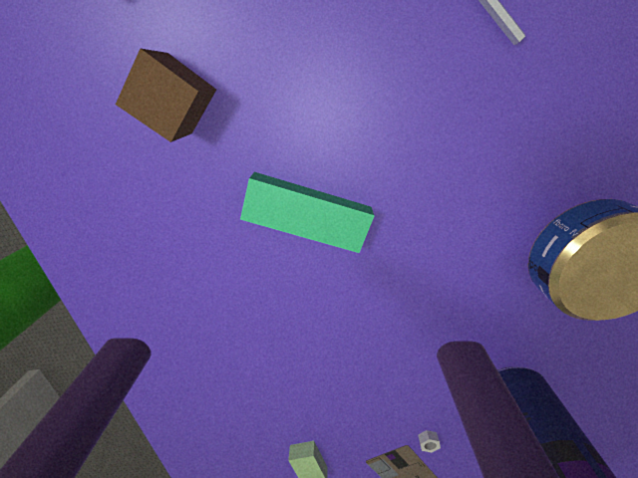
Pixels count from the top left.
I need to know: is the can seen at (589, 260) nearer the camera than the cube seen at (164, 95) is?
no
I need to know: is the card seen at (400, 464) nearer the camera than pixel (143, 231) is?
no
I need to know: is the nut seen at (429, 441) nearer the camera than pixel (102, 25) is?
no
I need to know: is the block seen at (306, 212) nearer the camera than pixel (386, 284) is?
yes
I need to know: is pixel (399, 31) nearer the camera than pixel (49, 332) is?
yes
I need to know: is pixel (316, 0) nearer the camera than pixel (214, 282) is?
yes
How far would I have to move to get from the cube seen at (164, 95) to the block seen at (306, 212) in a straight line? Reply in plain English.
The distance of the cube seen at (164, 95) from the block seen at (306, 212) is about 107 mm.
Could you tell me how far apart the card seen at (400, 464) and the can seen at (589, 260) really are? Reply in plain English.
In the real scene, the card seen at (400, 464) and the can seen at (589, 260) are separated by 298 mm, point to point.
